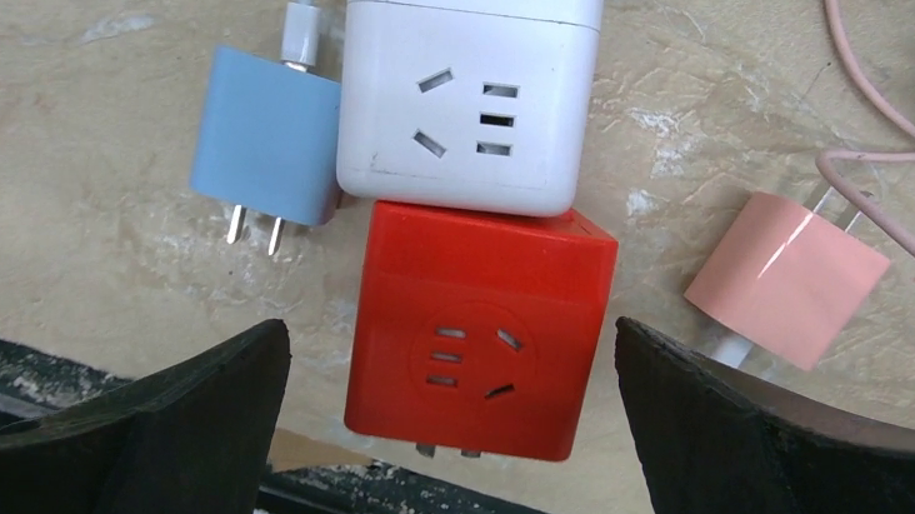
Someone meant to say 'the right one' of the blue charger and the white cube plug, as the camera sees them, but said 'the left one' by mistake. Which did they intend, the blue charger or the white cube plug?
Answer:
the white cube plug
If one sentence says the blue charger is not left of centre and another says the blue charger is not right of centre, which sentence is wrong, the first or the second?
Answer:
the first
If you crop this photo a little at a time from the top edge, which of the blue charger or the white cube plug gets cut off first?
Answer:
the white cube plug
